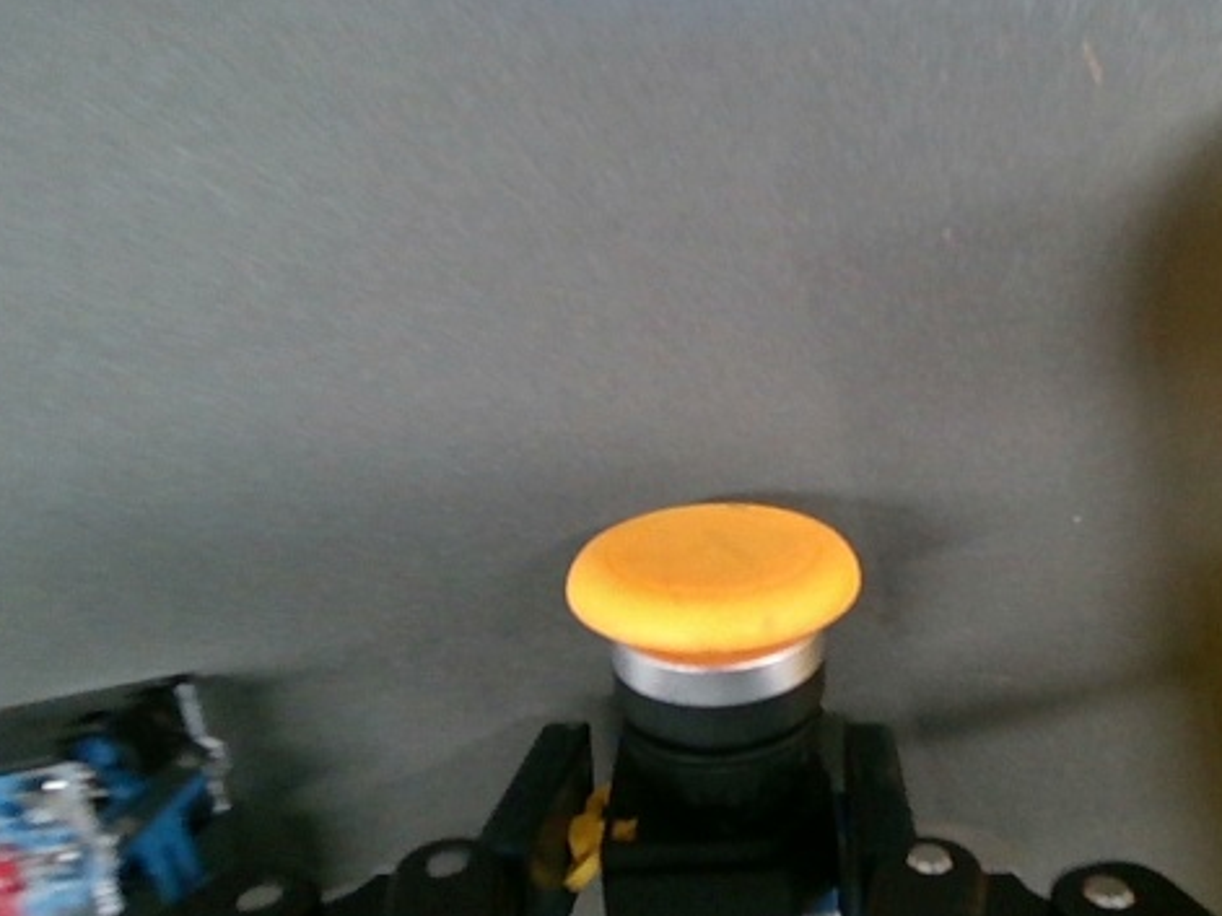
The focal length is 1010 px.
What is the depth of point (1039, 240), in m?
0.150
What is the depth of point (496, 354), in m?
0.153
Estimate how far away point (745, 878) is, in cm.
13.3
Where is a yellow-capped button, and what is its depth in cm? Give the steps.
Pixel: (696, 585)
Edges: (566, 585), (860, 585)
Apparent size = 860 − 566 = 294 px
Real size ≈ 4.0 cm
Distance = focal length × real size ÷ apparent size = 1010 × 4.0 ÷ 294 = 13.7 cm
